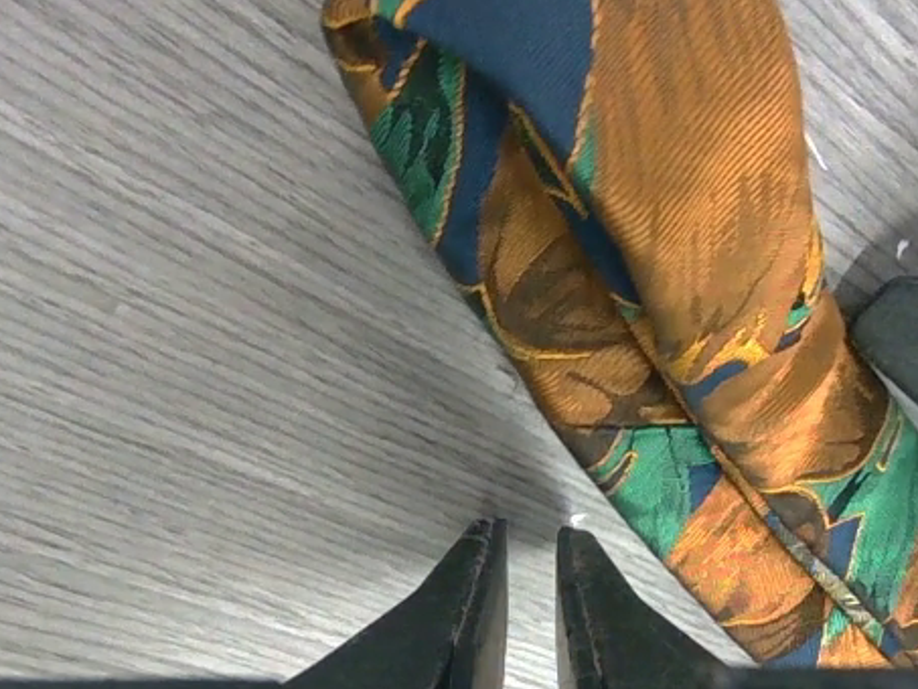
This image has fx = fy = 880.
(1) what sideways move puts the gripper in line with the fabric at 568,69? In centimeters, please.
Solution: Right by 0.5 cm
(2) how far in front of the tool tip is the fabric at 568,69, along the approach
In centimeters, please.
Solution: 0.7 cm
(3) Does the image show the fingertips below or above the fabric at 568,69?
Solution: Below
